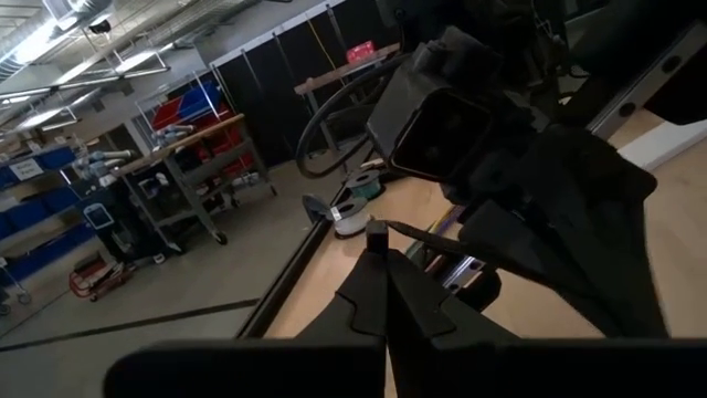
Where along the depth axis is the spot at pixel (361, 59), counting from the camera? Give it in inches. Its depth is about 95.7 in.
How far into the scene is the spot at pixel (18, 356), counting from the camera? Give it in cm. Roughly 269.4 cm.
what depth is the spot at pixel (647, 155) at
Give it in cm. Somewhere near 38.4 cm.
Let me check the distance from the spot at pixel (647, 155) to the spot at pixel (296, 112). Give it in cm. Best guess: 418.9 cm.
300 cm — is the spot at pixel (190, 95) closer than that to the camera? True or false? False.
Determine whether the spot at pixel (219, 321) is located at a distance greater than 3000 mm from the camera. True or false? False.
